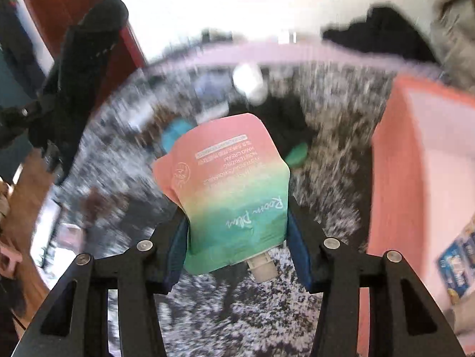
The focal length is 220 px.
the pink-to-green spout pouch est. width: 0.055 meters
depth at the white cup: 0.403 meters
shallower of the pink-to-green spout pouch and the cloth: the pink-to-green spout pouch
